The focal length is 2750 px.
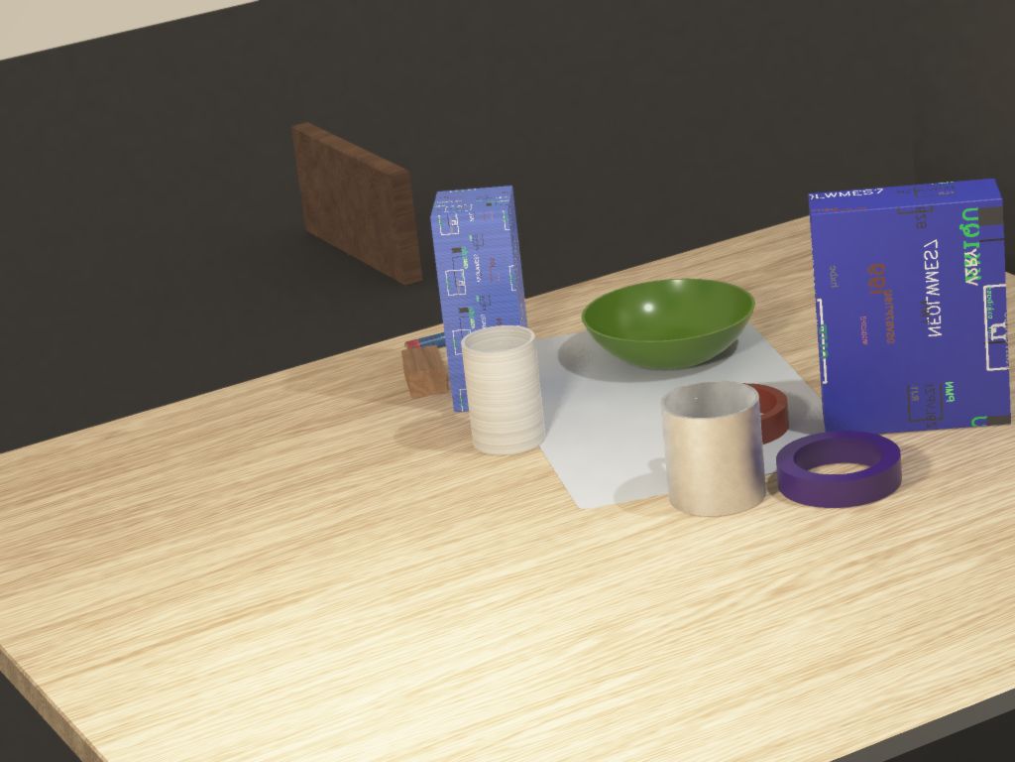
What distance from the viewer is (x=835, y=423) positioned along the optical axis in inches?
95.54

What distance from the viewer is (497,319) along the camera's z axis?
2.539 metres

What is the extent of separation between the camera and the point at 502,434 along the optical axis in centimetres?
246.5

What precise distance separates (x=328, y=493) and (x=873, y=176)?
3082mm

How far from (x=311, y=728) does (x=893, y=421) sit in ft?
2.152

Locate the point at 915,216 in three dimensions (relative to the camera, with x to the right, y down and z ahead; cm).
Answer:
(34.9, -14.0, 235.1)

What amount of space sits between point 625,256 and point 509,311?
255.1cm

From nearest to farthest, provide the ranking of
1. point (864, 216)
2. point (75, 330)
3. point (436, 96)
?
point (864, 216) < point (75, 330) < point (436, 96)

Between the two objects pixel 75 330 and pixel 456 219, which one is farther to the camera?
pixel 75 330

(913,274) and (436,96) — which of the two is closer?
(913,274)

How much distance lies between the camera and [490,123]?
5.950 meters

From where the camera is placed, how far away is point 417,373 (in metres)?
2.615

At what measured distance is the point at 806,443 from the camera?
2.369 metres

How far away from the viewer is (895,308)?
93.82 inches

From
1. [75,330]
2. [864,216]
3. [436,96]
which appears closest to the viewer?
[864,216]

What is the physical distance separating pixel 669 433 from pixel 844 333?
201 mm

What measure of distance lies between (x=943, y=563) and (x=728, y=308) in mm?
552

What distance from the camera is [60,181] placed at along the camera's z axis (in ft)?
19.315

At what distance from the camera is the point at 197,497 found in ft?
8.068

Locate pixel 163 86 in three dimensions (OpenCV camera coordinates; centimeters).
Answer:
(-81.5, -69.6, 650.9)

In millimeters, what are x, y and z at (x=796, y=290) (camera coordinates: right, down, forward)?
(292, -92, 2784)

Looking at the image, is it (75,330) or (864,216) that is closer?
(864,216)

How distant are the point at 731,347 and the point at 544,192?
283.6cm
